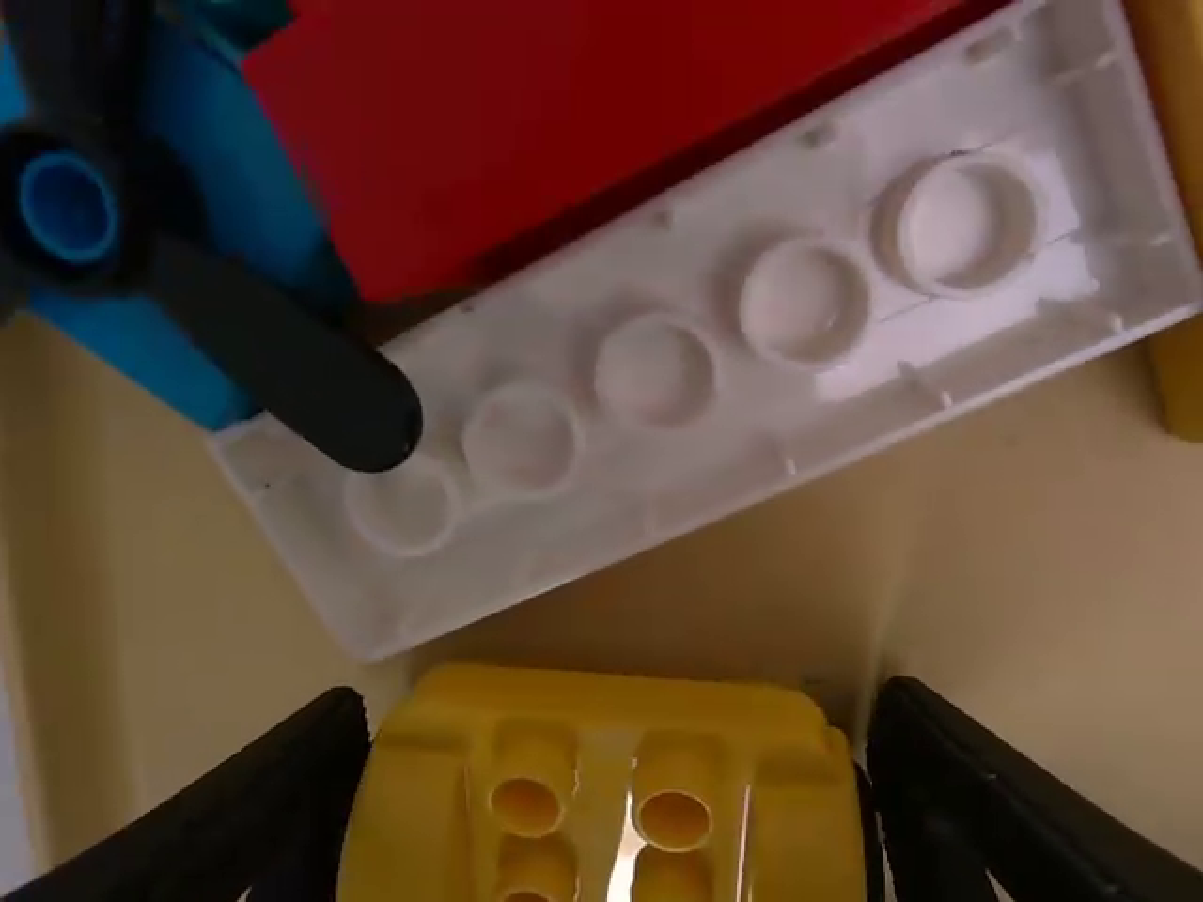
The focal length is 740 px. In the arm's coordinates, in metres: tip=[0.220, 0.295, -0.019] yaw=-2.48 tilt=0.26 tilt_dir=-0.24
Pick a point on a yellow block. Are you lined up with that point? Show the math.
Yellow block: pixel (600, 810)
Where the gripper would land: (621, 724)
Error right in the image ≈ 0.000 m
Error up in the image ≈ -0.001 m
Image right, in the arm's axes = (cos(yaw), sin(yaw)) = (cos(-2.48), sin(-2.48)) = (-0.789, -0.614)
Image up, in the arm's axes = (-sin(yaw), cos(yaw)) = (0.614, -0.789)
Move = error right × image right + error up × image up = 0.000 × (-0.789, -0.614) + (-0.001) × (0.614, -0.789) = (-0.001, 0.001) m
New position = tip + move = (0.220, 0.295) + (-0.001, 0.001) = (0.219, 0.296) m
Distance to move = √((-0.001)² + 0.001²) = 0.001 m
Lined up (within 0.02 m)? 0.001 < 0.02, so yes
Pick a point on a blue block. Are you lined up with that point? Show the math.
Blue block: pixel (226, 151)
Where the gripper would land: (621, 724)
Error right in the image ≈ -0.034 m
Error up in the image ≈ 0.067 m
Image right, in the arm's axes = (cos(yaw), sin(yaw)) = (cos(-2.48), sin(-2.48)) = (-0.789, -0.614)
Image up, in the arm's axes = (-sin(yaw), cos(yaw)) = (0.614, -0.789)
Move = error right × image right + error up × image up = -0.034 × (-0.789, -0.614) + 0.067 × (0.614, -0.789) = (0.068, -0.032) m
New position = tip + move = (0.220, 0.295) + (0.068, -0.032) = (0.288, 0.263) m
Distance to move = √(0.068² + (-0.032)²) = 0.075 m
Lined up (within 0.02 m)? 0.075 ≥ 0.02, so no
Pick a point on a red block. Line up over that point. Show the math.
Red block: pixel (564, 111)
Where the gripper would land: (621, 724)
Error right in the image ≈ 0.001 m
Error up in the image ≈ 0.066 m
Image right, in the arm's axes = (cos(yaw), sin(yaw)) = (cos(-2.48), sin(-2.48)) = (-0.789, -0.614)
Image up, in the arm's axes = (-sin(yaw), cos(yaw)) = (0.614, -0.789)
Move = error right × image right + error up × image up = 0.001 × (-0.789, -0.614) + 0.066 × (0.614, -0.789) = (0.040, -0.053) m
New position = tip + move = (0.220, 0.295) + (0.040, -0.053) = (0.260, 0.242) m
Distance to move = √(0.040² + (-0.053)²) = 0.066 m
Already lined up (within 0.02 m)? 0.066 ≥ 0.02, so no
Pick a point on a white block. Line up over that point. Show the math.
White block: pixel (696, 359)
Where the gripper would land: (621, 724)
Error right in the image ≈ 0.009 m
Error up in the image ≈ 0.047 m
Image right, in the arm's axes = (cos(yaw), sin(yaw)) = (cos(-2.48), sin(-2.48)) = (-0.789, -0.614)
Image up, in the arm's axes = (-sin(yaw), cos(yaw)) = (0.614, -0.789)
Move = error right × image right + error up × image up = 0.009 × (-0.789, -0.614) + 0.047 × (0.614, -0.789) = (0.022, -0.043) m
New position = tip + move = (0.220, 0.295) + (0.022, -0.043) = (0.242, 0.252) m
Distance to move = √(0.022² + (-0.043)²) = 0.048 m
Already lined up (within 0.02 m)? 0.048 ≥ 0.02, so no
